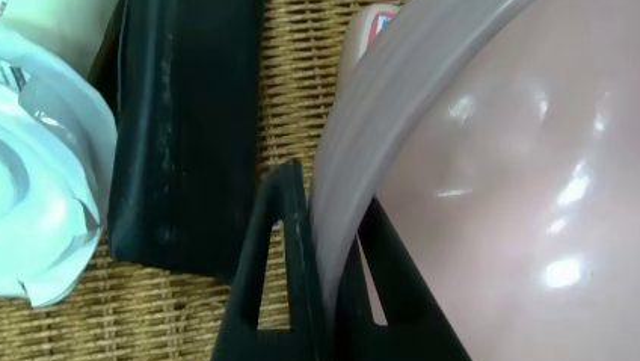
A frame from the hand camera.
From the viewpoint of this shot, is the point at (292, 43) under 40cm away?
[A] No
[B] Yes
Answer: B
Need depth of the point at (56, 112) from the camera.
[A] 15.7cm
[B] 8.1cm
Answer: A
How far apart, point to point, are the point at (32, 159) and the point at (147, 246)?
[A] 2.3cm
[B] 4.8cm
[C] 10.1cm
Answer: B
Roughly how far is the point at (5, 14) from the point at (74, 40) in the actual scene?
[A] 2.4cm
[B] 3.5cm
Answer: A
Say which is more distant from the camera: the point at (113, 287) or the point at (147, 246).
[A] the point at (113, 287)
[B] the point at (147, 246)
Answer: A
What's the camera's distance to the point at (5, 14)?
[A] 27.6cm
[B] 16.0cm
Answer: B
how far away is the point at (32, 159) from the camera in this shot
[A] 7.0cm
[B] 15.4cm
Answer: B
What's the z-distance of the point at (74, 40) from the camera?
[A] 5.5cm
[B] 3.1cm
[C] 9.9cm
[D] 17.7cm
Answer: D
